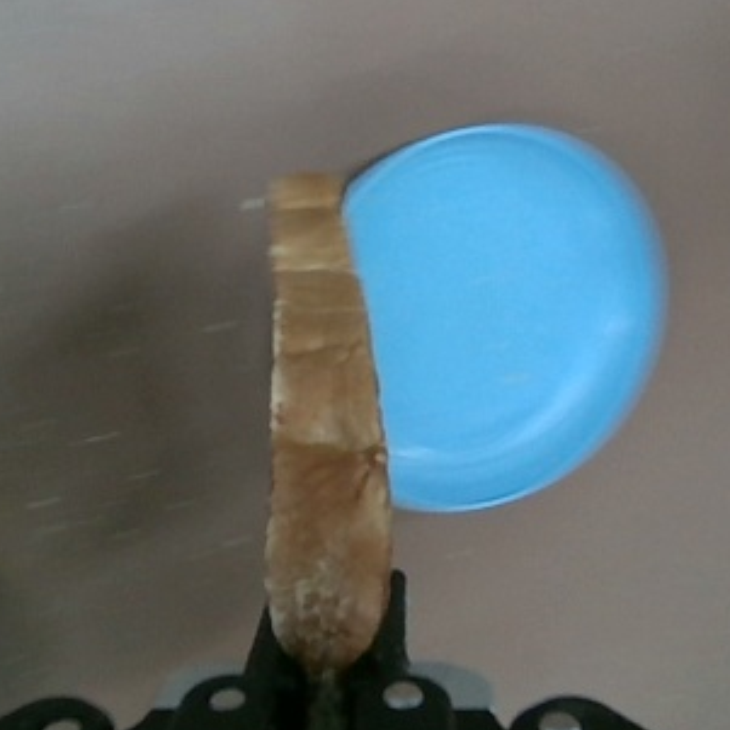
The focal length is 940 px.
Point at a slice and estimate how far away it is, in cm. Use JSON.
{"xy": [328, 462], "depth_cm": 13.2}
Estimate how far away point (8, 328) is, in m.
0.418
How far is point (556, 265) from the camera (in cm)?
49.6
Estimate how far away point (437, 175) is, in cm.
46.1
